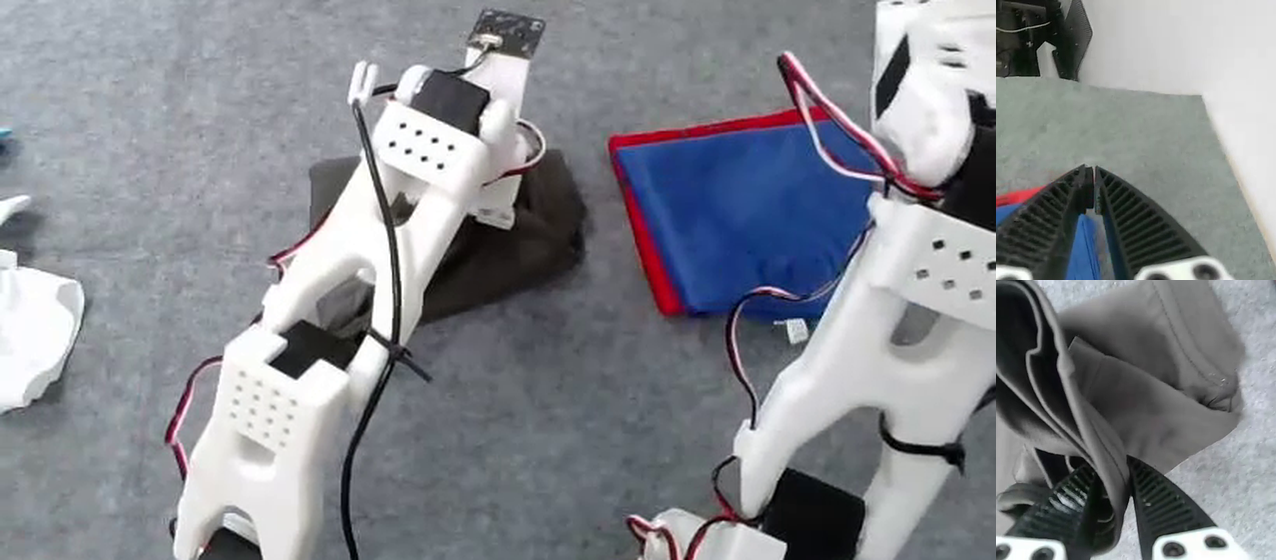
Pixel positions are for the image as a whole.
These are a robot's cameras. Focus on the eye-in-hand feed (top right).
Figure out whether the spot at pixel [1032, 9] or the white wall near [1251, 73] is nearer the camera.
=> the white wall near [1251, 73]
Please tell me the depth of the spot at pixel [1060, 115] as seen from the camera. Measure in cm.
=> I'd say 45.1 centimeters.
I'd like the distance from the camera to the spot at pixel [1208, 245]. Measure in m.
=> Close to 0.429 meters.
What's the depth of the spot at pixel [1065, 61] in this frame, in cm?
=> About 127.0 centimeters from the camera.
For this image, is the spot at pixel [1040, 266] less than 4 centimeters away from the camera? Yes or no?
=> no
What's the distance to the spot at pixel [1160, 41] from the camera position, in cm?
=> 73.1 centimeters.
